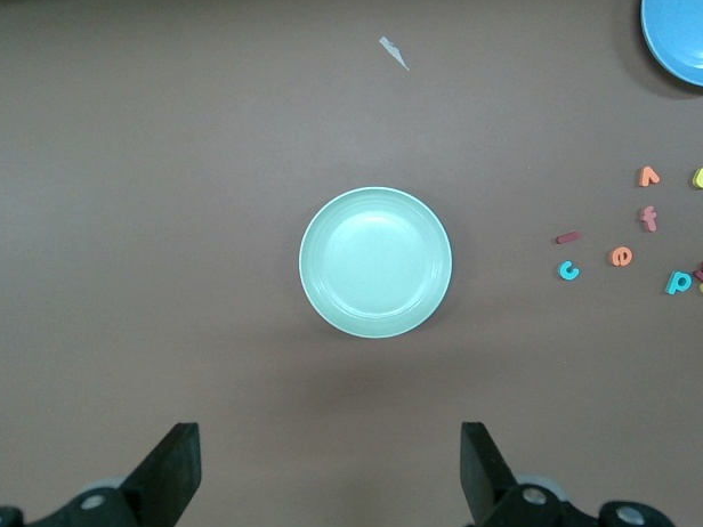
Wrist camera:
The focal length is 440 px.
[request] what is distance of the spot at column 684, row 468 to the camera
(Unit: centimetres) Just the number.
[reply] 60.2
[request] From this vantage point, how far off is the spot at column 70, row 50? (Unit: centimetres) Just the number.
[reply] 59.1
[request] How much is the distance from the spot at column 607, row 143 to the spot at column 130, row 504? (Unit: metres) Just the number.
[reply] 0.638
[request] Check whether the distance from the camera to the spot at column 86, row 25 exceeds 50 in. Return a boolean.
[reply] false
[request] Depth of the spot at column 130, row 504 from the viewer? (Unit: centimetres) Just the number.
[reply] 11.0
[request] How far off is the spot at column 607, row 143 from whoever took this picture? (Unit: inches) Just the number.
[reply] 22.3
